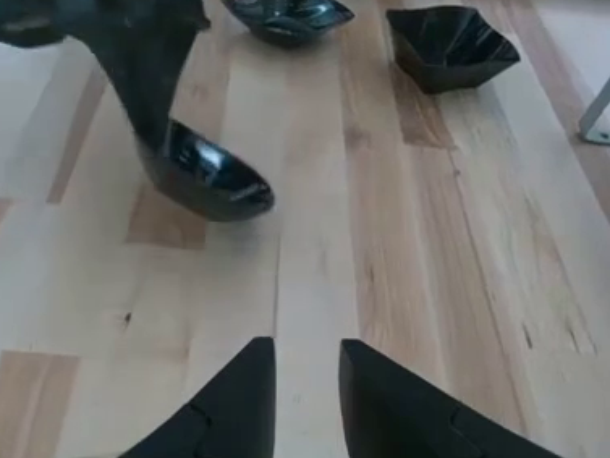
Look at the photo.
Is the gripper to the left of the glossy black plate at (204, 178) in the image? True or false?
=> false
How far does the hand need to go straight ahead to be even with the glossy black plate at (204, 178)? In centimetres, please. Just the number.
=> 18.8
